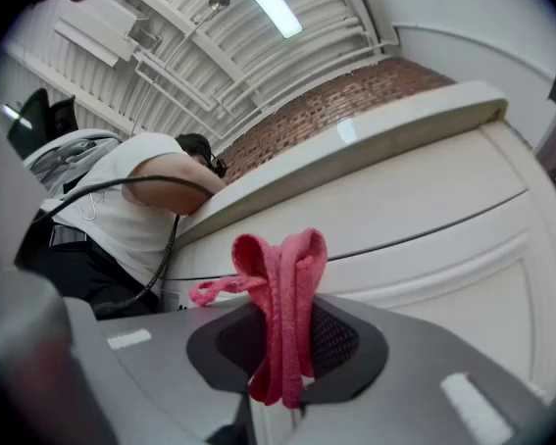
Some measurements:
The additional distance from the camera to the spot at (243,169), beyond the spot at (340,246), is 1.189 metres.
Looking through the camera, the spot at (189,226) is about 0.287 metres away.
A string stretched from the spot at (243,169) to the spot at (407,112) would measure 1.366 metres.
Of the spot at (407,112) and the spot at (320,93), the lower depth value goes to the spot at (407,112).
